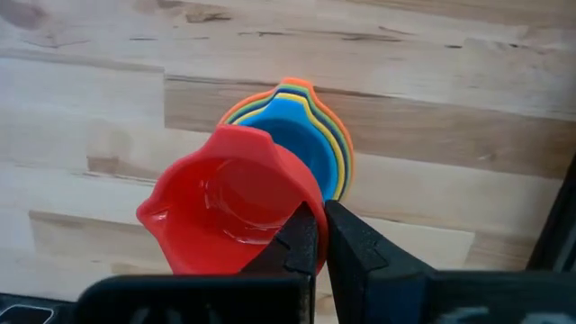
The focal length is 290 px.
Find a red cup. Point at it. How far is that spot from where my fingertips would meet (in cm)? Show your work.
Where the fingertips would meet: pixel (320, 212), depth ≈ 10.9 cm
Red cup: pixel (230, 192), depth ≈ 12.5 cm
Ahead = object depth - fingertip depth = 12.5 - 10.9 = 1.6 cm
Right of the fingertips ≈ -3.7 cm
Down from the fingertips ≈ -0.6 cm
Distance = √(ahead² + right² + down²) = √(1.6² + (-3.7)² + (-0.6)²) = 4.1 cm
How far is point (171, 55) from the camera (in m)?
0.206
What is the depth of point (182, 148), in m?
0.227
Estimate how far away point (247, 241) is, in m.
0.126
